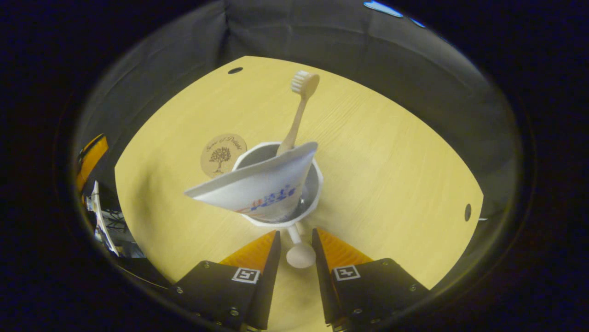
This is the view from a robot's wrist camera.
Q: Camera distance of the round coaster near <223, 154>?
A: 10.0 in.
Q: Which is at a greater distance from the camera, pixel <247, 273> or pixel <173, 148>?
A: Pixel <173, 148>.
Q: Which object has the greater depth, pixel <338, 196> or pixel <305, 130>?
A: Pixel <305, 130>.
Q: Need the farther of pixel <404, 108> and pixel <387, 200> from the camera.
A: Pixel <404, 108>.
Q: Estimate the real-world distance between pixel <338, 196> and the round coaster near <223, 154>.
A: 8.7 in.
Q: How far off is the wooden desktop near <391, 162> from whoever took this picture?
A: 9.5 in.
